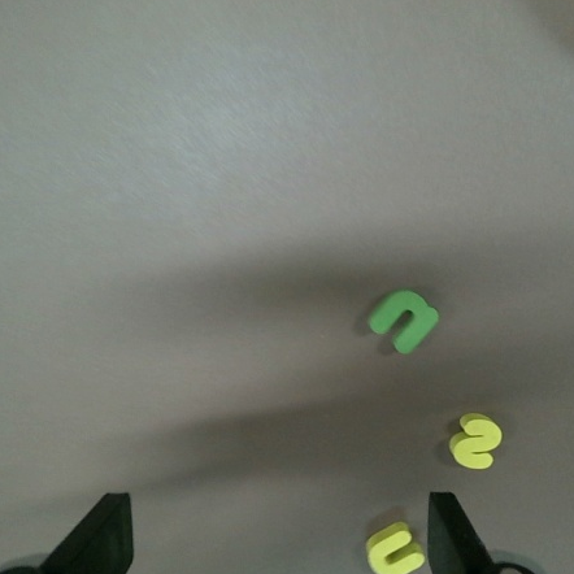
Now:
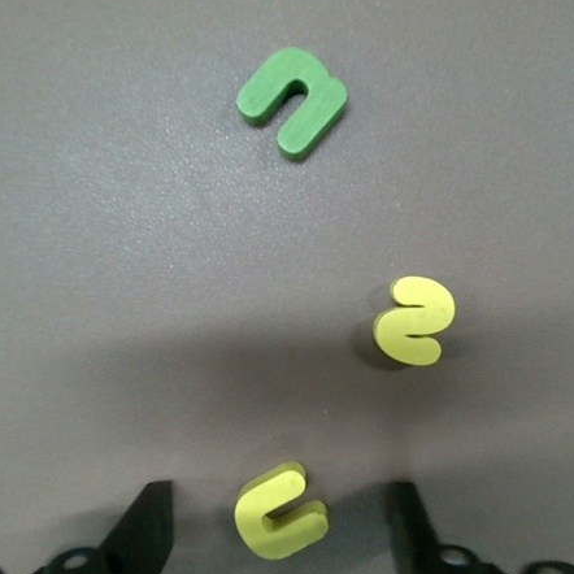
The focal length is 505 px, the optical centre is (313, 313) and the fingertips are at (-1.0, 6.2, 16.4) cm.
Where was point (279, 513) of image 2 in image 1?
[395, 554]
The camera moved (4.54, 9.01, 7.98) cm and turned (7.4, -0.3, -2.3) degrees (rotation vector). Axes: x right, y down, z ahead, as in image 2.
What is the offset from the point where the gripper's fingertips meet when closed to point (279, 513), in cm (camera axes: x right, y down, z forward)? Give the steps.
In image 1: (395, 554)
Lens distortion: small
Without the rotation = (395, 554) rotated by (-7.4, 0.3, 2.3) degrees = (392, 644)
Disparity in y = 644 - 513 = 131 px
Pixels from centre = 644 - 313 = 331 px
Depth = (focal length * move down - pixels from centre * move ahead) / disparity = (505 * 9.01 - 331 * 7.98) / 131 = (4550.05 - 2641.38) / 131 = 1908.67 / 131 = 14.6 cm
Right of the camera = (x - centre x) * depth / focal length = (279 - 313) * 14.6 / 505 = -1.0 cm
Down from the camera = (y - centre y) * depth / focal length = (513 - 313) * 14.6 / 505 = 5.8 cm
From the fingertips = (right, down, depth) - fingertips = (-1.0, 5.8, 14.6) - (-1.0, 6.2, 16.4) = (0.0, -0.4, -1.8) cm
Would closing now pinch that exact spot? yes
